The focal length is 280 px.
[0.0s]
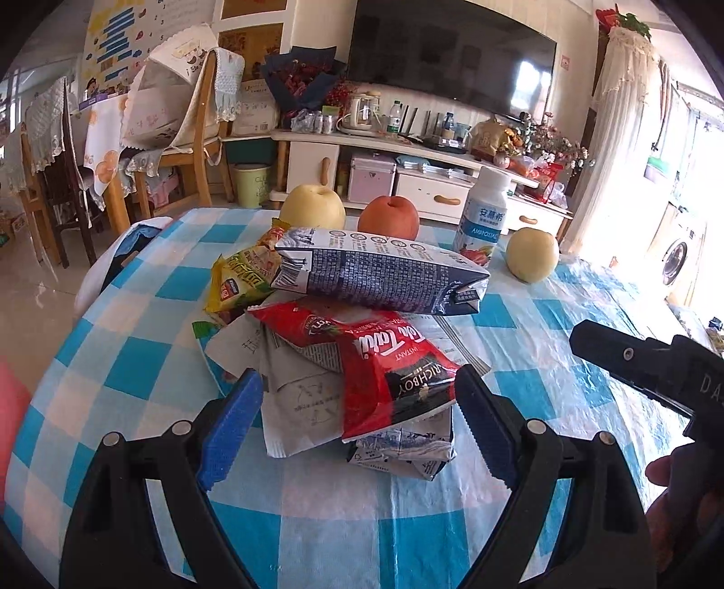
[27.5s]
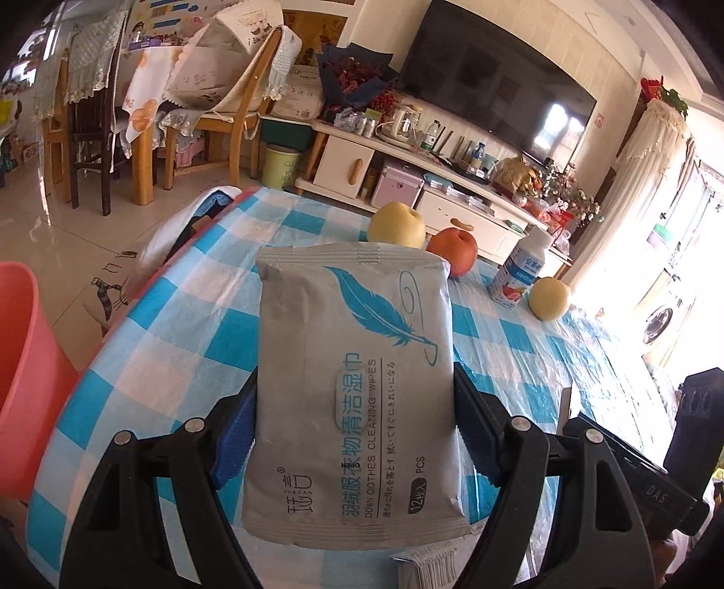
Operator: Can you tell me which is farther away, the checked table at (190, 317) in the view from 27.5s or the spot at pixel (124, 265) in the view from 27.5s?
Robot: The spot at pixel (124, 265) in the view from 27.5s
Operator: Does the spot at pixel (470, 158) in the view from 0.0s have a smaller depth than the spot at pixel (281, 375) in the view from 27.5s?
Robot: No
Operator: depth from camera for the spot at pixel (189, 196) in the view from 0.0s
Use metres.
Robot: 1.481 m
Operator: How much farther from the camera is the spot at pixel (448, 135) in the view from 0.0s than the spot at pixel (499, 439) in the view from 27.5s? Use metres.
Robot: 1.263 m
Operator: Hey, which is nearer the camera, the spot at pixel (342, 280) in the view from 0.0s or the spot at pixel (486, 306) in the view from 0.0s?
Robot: The spot at pixel (342, 280) in the view from 0.0s
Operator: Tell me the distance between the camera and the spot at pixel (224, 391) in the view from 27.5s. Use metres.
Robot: 0.173 m
